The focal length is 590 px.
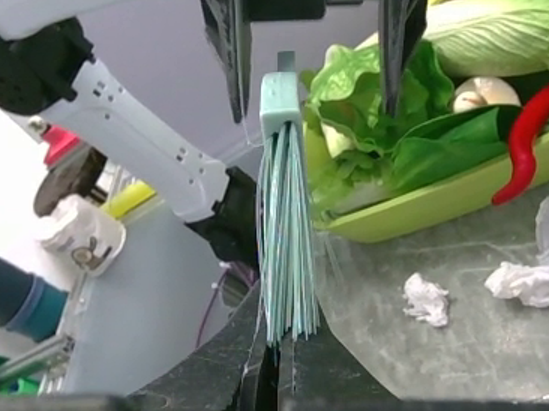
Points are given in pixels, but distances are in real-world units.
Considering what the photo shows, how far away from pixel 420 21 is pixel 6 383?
1028mm

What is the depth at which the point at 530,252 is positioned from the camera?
1.719 feet

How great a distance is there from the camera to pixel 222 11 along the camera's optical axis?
0.237 meters

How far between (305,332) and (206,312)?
28.29 inches

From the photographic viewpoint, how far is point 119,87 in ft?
1.937

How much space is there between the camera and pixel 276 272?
0.120 m

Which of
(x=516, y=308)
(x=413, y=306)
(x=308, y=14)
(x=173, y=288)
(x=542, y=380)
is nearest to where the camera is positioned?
(x=308, y=14)

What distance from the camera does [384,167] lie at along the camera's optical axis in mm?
579

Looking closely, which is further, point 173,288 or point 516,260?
point 173,288

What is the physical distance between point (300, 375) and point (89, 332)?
988 mm

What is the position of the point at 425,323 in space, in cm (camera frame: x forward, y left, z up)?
(55.9, -14.5, -11.3)

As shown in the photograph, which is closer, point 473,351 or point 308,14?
point 308,14

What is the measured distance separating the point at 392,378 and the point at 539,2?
35.6 centimetres

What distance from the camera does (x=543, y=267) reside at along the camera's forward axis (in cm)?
47.5

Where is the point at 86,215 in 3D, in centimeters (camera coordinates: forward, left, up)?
(105.1, 32.8, -1.8)

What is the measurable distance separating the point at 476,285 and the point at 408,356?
92mm

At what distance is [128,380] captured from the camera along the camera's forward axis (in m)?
0.844

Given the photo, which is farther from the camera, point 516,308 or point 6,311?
point 6,311

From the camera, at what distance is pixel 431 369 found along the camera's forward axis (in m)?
0.526

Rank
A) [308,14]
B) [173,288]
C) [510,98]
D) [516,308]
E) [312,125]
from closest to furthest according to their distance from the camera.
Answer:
1. [308,14]
2. [516,308]
3. [510,98]
4. [312,125]
5. [173,288]

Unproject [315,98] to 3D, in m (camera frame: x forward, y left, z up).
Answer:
(0.591, -0.042, 0.107)

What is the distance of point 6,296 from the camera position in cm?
208.8

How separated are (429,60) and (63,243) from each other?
72.5cm
